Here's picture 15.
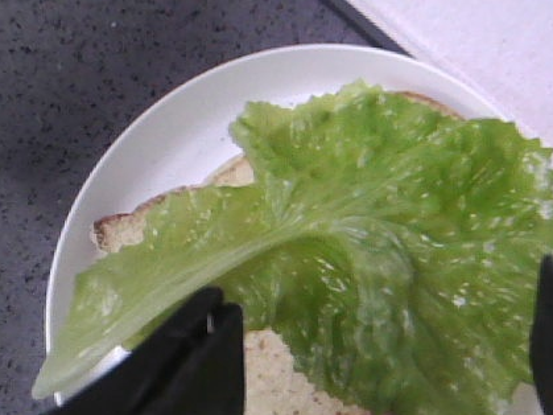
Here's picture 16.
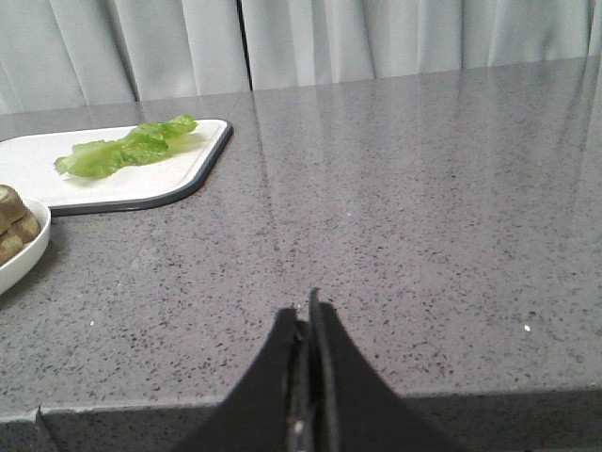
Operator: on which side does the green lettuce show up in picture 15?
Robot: right
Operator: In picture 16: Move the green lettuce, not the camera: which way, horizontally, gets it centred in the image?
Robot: right
